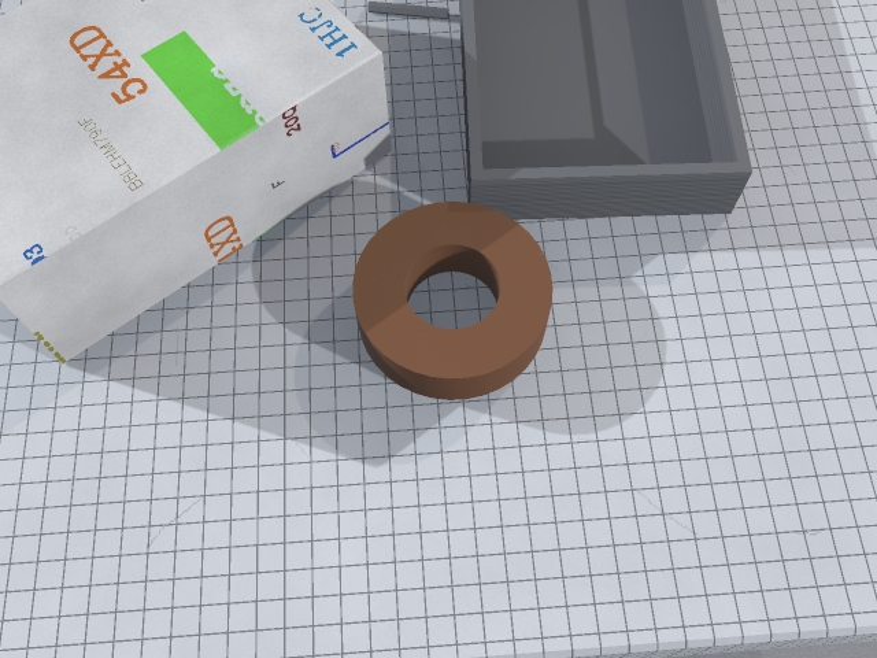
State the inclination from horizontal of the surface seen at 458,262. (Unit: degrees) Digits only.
90

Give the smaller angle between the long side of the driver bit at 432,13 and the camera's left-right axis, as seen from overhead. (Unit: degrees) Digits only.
8

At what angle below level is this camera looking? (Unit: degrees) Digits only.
65

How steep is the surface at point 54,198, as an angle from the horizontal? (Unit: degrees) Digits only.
0

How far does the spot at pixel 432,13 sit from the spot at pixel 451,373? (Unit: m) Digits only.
0.169

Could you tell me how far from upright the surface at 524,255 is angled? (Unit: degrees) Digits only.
90

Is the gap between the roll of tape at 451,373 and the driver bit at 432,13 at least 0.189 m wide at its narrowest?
No.

